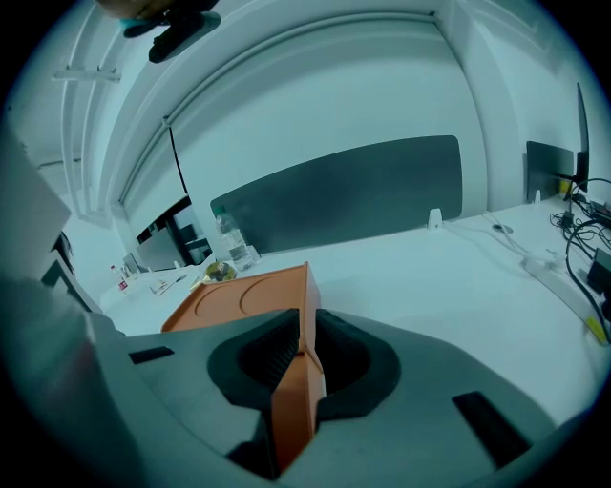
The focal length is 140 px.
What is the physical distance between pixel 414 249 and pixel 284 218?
0.38 meters

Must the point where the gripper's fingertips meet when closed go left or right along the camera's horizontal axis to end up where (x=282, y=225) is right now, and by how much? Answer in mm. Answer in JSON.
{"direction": "left", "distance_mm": 70}

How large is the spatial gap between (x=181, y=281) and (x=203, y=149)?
752 millimetres

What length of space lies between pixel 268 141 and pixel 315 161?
40.8cm

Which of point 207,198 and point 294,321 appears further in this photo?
point 207,198

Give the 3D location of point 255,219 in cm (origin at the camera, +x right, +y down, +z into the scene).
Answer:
(-17.0, -6.9, 46.9)

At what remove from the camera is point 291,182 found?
1.287 ft

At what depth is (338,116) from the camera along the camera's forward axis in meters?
0.49

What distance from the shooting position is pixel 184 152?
0.70 m

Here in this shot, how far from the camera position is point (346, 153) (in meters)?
0.33

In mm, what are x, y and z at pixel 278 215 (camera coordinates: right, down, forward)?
(-88, -77, 448)

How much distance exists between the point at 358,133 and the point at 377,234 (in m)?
0.44

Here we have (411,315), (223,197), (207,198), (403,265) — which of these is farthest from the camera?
(207,198)

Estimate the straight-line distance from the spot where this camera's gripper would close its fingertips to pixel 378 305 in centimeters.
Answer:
17.9

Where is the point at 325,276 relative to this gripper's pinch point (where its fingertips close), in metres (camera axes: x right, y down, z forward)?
(0.052, 0.033, 0.225)

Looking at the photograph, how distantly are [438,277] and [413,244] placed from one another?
13.3 cm

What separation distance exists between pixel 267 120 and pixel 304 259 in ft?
2.16

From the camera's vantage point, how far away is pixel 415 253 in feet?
0.97

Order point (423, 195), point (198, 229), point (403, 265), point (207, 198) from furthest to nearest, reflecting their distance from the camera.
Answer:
point (198, 229) > point (207, 198) > point (423, 195) > point (403, 265)

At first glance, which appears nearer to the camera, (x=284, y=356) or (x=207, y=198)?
(x=284, y=356)

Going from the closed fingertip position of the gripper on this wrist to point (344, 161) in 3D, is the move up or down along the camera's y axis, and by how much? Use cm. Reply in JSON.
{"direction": "up", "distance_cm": 25.7}

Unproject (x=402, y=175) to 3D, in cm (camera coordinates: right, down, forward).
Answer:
(25.5, -17.1, 32.3)

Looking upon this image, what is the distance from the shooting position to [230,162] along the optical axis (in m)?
0.68

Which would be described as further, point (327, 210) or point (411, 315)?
point (327, 210)

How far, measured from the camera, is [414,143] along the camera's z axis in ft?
0.91

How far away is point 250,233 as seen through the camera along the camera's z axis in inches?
19.64

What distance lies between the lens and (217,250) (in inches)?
38.05
